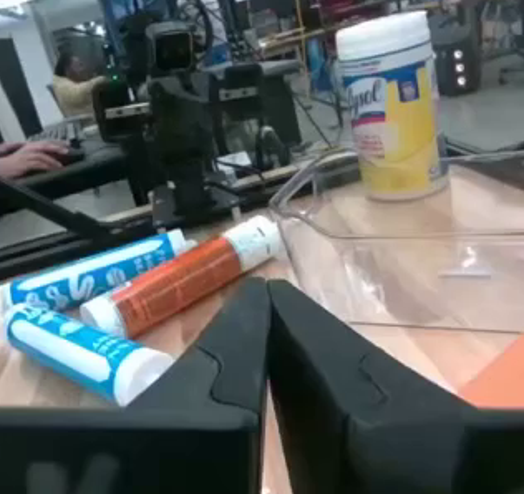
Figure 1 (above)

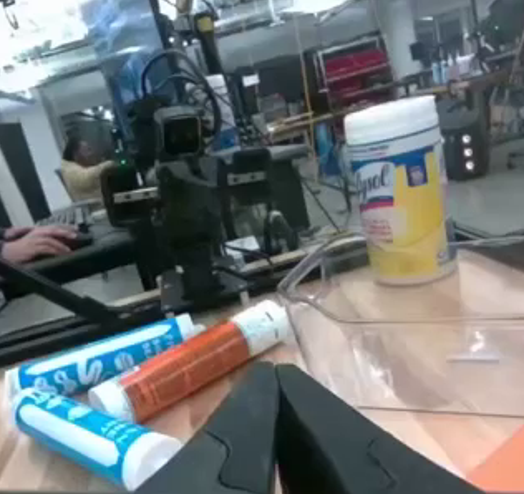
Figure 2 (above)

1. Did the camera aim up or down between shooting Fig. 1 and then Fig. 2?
up
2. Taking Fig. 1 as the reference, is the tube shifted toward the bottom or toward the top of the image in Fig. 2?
toward the bottom
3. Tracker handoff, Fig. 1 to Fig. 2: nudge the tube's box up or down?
down
